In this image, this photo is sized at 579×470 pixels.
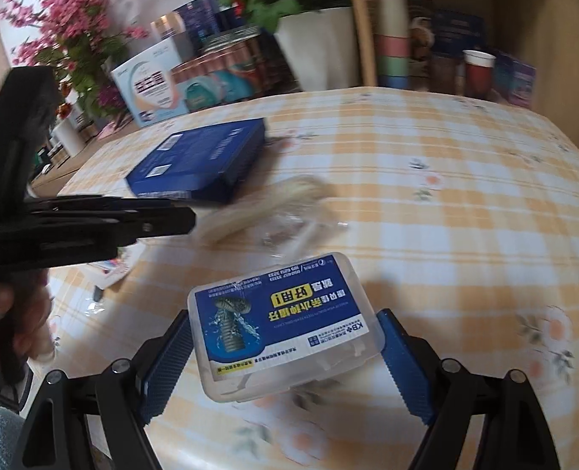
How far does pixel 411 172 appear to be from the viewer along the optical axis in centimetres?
23.6

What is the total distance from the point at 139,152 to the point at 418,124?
50.3cm

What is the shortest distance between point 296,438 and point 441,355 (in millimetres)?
97

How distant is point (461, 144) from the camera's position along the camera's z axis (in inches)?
10.04

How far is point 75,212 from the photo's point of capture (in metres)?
0.101

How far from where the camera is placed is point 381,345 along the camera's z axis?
9.5 centimetres

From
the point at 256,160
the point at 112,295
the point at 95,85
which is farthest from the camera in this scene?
the point at 95,85

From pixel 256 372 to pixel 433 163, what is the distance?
0.258 m

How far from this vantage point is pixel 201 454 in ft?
0.359

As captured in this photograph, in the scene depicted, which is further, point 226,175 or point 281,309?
point 226,175

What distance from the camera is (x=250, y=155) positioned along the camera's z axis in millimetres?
268

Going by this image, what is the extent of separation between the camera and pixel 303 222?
0.205m

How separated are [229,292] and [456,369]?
93 millimetres

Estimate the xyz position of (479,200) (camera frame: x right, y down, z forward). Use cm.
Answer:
(17.7, -3.4, 19.5)

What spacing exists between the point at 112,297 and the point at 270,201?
18.2 cm

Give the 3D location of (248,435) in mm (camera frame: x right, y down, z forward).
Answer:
(-23, 115, 117)

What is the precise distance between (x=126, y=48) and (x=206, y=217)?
1102mm

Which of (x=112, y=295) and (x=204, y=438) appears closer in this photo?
(x=204, y=438)

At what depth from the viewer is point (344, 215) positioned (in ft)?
0.705

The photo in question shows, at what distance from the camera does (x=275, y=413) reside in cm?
12.4

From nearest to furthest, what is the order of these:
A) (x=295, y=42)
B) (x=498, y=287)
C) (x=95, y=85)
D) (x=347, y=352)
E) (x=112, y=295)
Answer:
1. (x=347, y=352)
2. (x=498, y=287)
3. (x=112, y=295)
4. (x=295, y=42)
5. (x=95, y=85)

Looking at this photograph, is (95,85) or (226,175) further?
(95,85)

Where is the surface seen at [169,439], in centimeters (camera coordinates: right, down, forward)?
(-7.8, 13.3, 11.7)
